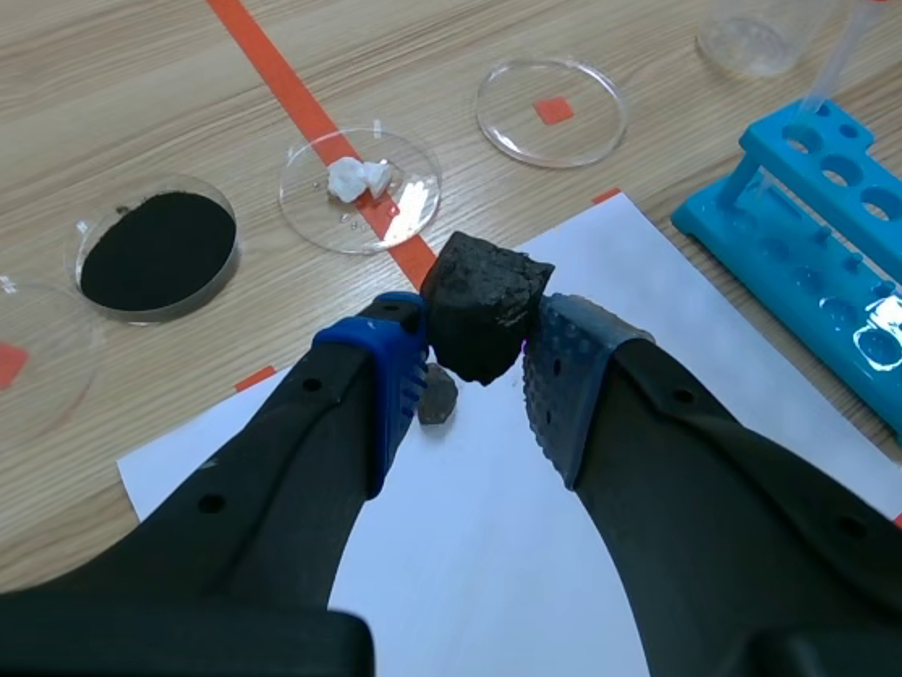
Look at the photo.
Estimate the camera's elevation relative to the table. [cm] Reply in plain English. The camera is at 28 centimetres.
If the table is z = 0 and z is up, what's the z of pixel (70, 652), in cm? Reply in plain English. Its height is 22 centimetres.
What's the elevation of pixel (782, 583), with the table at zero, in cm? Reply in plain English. It's 20 centimetres up.
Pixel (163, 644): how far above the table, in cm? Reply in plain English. Its height is 22 centimetres.
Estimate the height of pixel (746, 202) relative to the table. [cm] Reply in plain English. It's 2 centimetres up.
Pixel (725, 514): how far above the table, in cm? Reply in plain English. Its height is 19 centimetres.
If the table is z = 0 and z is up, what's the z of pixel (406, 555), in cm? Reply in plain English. It's 0 centimetres up.
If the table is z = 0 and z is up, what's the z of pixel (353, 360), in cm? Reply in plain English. It's 17 centimetres up.
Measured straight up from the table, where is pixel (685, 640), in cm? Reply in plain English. Its height is 18 centimetres.
